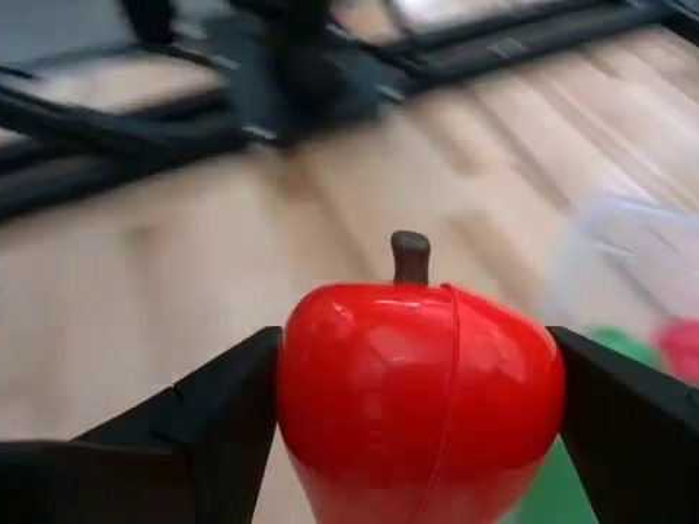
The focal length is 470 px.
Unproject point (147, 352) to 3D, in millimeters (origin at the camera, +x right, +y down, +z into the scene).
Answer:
(-116, 53, 275)

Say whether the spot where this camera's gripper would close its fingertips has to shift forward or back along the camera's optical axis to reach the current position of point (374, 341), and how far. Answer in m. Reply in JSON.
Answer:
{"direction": "back", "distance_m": 0.028}

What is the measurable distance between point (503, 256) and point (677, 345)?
4.39 inches

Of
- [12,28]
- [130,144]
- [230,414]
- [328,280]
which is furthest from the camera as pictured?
[12,28]

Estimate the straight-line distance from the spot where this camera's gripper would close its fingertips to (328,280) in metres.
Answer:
0.19

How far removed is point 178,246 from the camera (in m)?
0.33

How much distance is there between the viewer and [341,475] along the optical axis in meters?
0.08

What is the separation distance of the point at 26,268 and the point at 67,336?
0.257 feet

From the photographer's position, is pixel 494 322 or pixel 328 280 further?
pixel 328 280

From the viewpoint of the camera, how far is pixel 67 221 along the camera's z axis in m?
0.36

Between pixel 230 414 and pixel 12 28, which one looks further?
pixel 12 28

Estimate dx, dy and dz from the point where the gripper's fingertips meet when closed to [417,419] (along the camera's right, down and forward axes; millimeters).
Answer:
(-6, 6, -33)

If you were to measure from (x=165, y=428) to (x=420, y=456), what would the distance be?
4.0 cm

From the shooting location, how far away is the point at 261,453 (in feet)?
0.28

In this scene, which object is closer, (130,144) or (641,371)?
(641,371)

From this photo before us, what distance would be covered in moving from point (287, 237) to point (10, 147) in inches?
9.71

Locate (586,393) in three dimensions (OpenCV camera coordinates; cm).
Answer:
(4.4, 2.5, 8.4)

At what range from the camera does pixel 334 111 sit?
0.37 metres

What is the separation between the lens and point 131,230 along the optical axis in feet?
1.13

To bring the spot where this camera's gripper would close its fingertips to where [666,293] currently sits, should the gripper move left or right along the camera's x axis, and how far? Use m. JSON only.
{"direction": "right", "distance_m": 0.178}

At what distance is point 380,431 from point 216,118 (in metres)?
0.36

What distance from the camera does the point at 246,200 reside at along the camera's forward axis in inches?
13.70

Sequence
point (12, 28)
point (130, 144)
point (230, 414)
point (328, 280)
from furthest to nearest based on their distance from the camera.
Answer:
point (12, 28), point (130, 144), point (328, 280), point (230, 414)

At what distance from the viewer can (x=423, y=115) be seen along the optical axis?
39.6 cm

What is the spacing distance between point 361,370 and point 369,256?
228mm

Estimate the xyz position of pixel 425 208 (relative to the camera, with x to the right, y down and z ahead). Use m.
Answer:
(0.055, -0.038, 0.328)

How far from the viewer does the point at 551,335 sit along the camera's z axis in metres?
0.09
